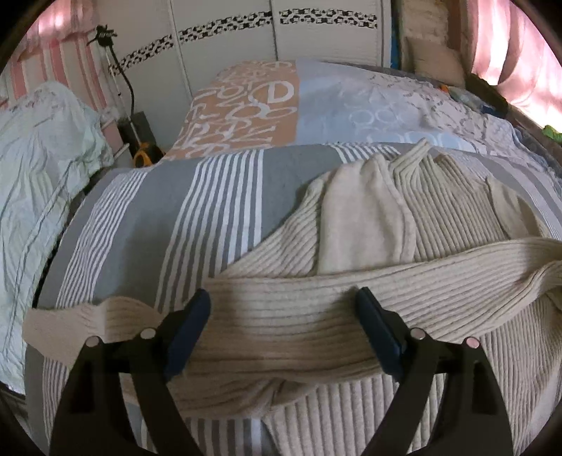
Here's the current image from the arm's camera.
Check whether the distance from the camera to the point at (268,282) exceeds 21 cm. Write 1 for yes and 0 for no. Answer: 0
Check whether the distance from the camera to the grey-and-white striped bed cover @ (175,218) exceeds 50 cm. Write 1 for yes and 0 for no. Answer: 0
Check whether the distance from the camera to the cream ribbed knit sweater @ (438,218) exceeds 33 cm. Write 1 for yes and 0 for no. Answer: 0
